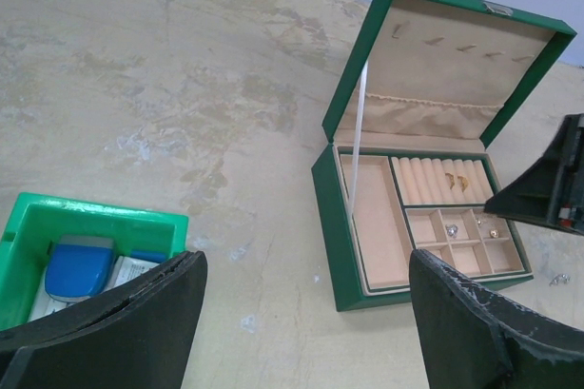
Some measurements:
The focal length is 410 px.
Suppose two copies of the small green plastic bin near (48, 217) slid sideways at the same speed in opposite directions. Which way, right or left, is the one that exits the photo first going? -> left
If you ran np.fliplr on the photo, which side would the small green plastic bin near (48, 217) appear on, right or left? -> right
